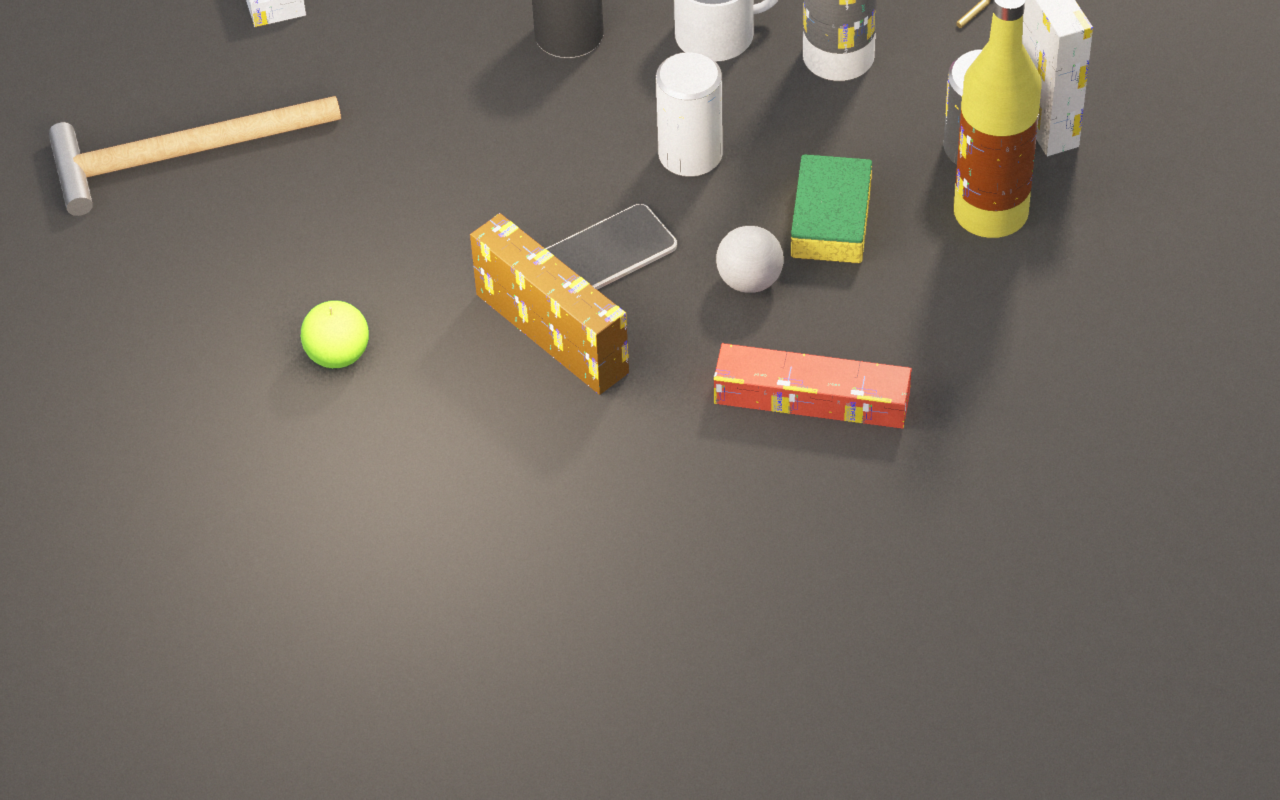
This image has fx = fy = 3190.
> How far from the camera would you say the box at (550, 303) is? Give it in m. Number only.
3.07
> Less than 6 meters between the lens and the phone at (615, 246)? True or false?
true
> what is distance of the sponge at (831, 208) to the camera
Give it in m. Number only.
3.21
